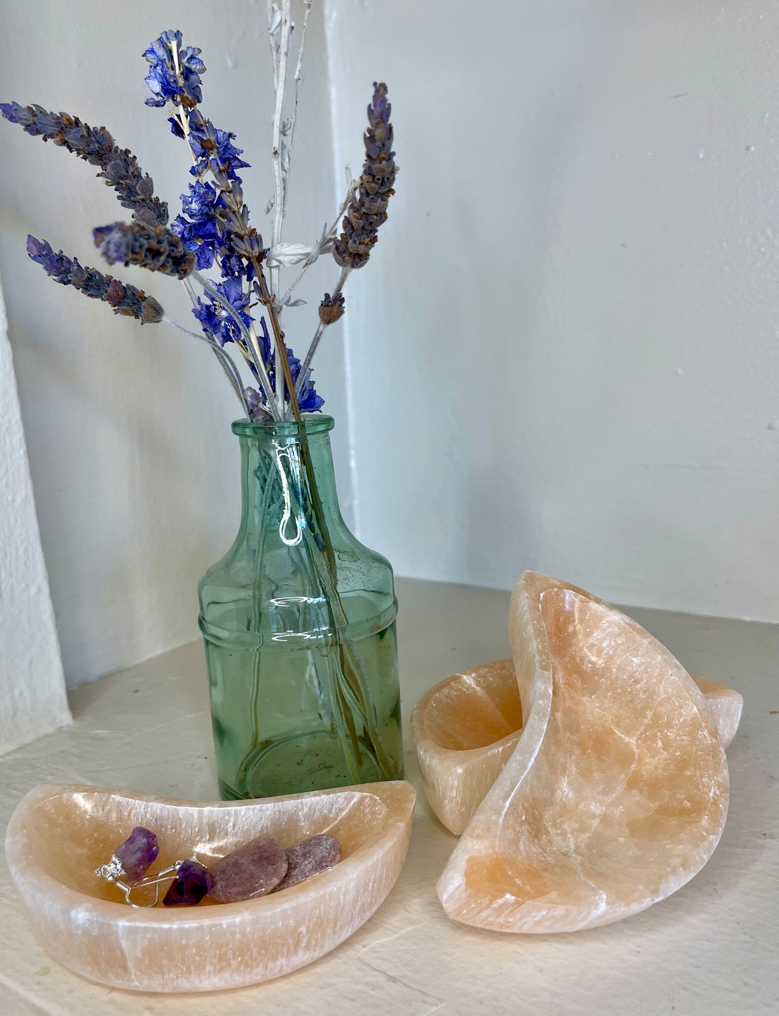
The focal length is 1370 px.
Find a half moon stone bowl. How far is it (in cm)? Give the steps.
Pixel: (207, 927)
Endpoints: (21, 893), (399, 869)
Apparent size = sqrt((399 - 21)^2 + (893 - 869)^2) = 379 px
Physical size: about 9.7 cm
Distance = focal length * physical size / apparent size = 1370 * 9.7 / 379 = 35.1 cm
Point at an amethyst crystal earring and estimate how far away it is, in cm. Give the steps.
Pixel: (137, 866)
Endpoints: (125, 899), (149, 830)
Apparent size = sqrt((149 - 125)^2 + (899 - 830)^2) = 73 px
Physical size: about 2.0 cm
Distance = focal length * physical size / apparent size = 1370 * 2.0 / 73 = 37.5 cm
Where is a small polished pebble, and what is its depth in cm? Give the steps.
Pixel: (248, 871)
Endpoints: (208, 894), (283, 850)
Apparent size = sqrt((283 - 208)^2 + (894 - 850)^2) = 87 px
Physical size: about 2.3 cm
Distance = focal length * physical size / apparent size = 1370 * 2.3 / 87 = 36.2 cm
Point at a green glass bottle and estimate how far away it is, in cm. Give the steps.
Pixel: (298, 628)
Endpoints: (283, 424), (311, 789)
Apparent size = sqrt((311 - 283)^2 + (789 - 424)^2) = 366 px
Physical size: about 11.2 cm
Distance = focal length * physical size / apparent size = 1370 * 11.2 / 366 = 41.9 cm
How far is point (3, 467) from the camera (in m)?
0.482
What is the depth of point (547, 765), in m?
0.381
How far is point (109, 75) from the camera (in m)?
0.540
